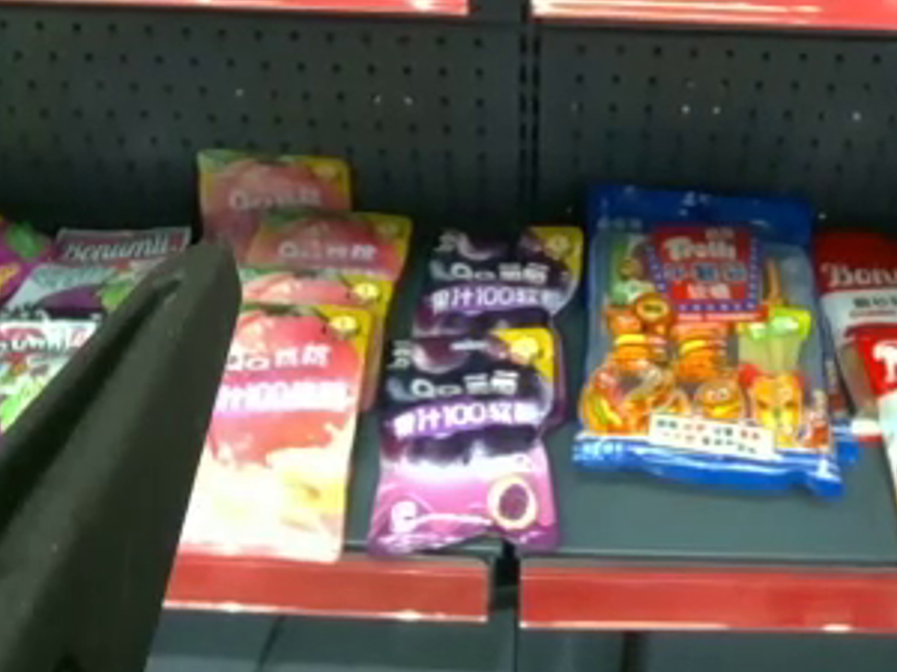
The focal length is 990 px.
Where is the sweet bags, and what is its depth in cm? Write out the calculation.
Position in the image: (713, 350)
Opposite edges: (588, 331), (824, 346)
Size in the image = sqrt((824 - 588)^2 + (346 - 331)^2) = 236 px
Real size: about 15.1 cm
Depth = focal length * real size / size in the image = 990 * 15.1 / 236 = 63.3 cm
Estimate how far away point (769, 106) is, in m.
0.68
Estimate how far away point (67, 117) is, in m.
0.70
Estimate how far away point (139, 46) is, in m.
0.67
